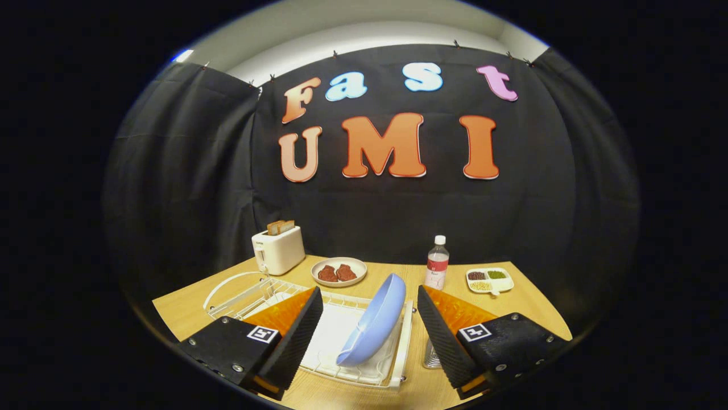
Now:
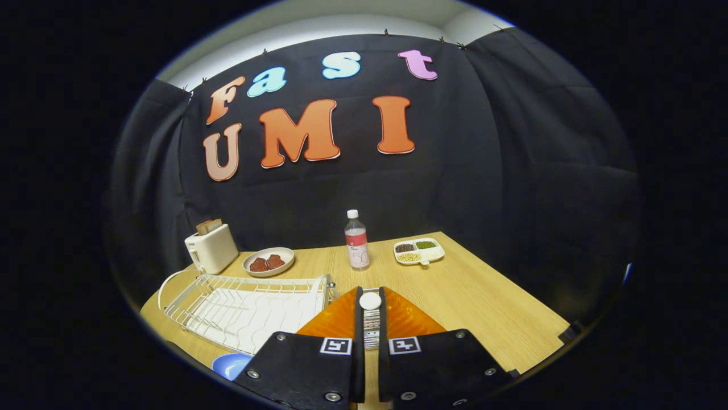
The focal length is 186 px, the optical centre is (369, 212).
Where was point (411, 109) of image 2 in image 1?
[496, 131]
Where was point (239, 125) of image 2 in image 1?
[319, 129]
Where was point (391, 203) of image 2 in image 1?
[469, 228]
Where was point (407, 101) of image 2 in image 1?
[493, 123]
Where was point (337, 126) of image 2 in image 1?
[424, 143]
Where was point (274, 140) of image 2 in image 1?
[358, 150]
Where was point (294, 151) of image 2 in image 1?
[378, 164]
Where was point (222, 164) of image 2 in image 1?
[299, 165]
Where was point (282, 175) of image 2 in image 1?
[363, 186]
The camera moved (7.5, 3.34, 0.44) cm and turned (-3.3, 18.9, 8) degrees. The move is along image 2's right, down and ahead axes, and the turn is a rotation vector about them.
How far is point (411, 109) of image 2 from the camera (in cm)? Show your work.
Same point in image 1: (496, 131)
Lens distortion: too large to triangulate
Depth by eye ≈ 65.9 cm
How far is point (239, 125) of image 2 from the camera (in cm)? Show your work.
Same point in image 1: (319, 129)
Lens distortion: too large to triangulate
Depth by eye ≈ 62.4 cm
